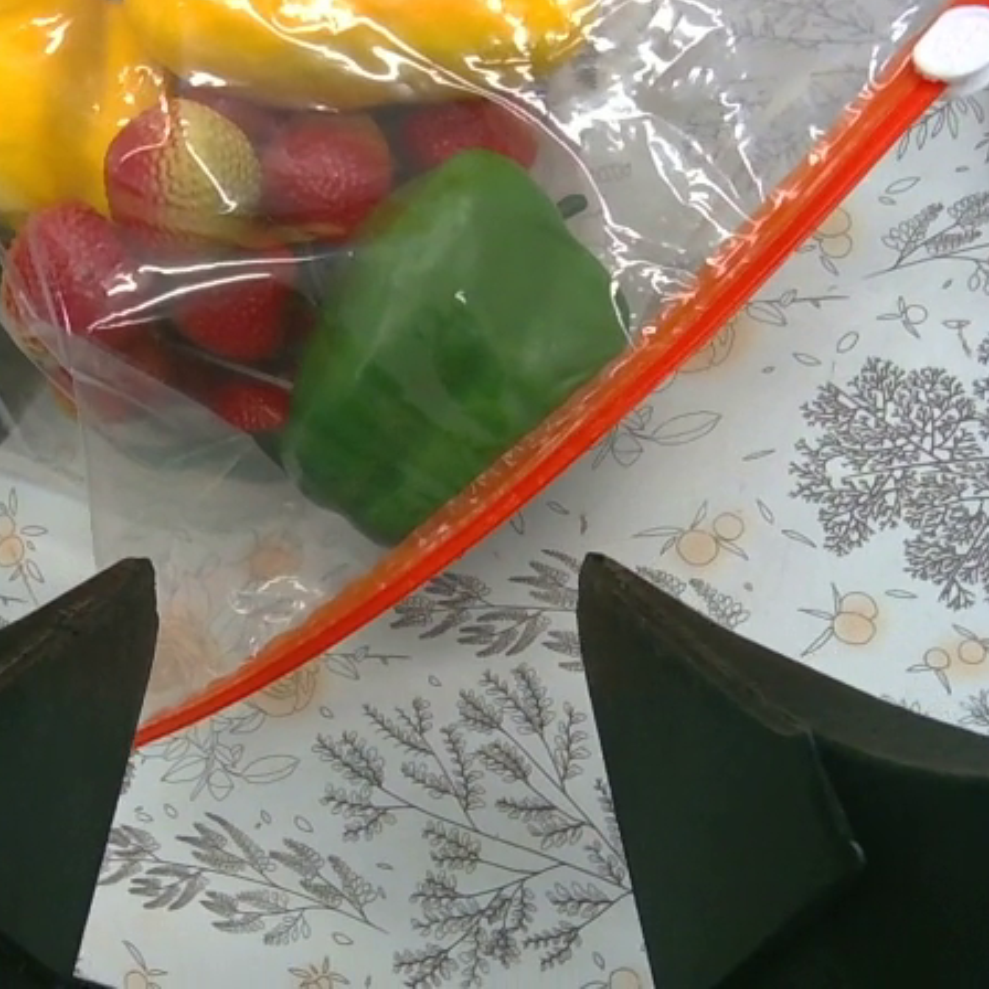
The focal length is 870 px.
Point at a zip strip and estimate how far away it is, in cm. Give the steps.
Pixel: (890, 107)
Opposite edges: (234, 703), (932, 82)
Size in pixels = √((932 − 234)² + (703 − 82)²) = 934 px
Real size ≈ 20.1 cm
Distance = focal length × real size ÷ size in pixels = 870 × 20.1 ÷ 934 = 18.7 cm
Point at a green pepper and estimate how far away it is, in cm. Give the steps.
Pixel: (469, 316)
Opposite edges: (285, 467), (564, 223)
Size in pixels = √((564 − 285)² + (467 − 223)²) = 371 px
Real size ≈ 8.6 cm
Distance = focal length × real size ÷ size in pixels = 870 × 8.6 ÷ 371 = 20.2 cm
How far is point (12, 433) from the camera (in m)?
0.287
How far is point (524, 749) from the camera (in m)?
0.265
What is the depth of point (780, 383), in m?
0.258
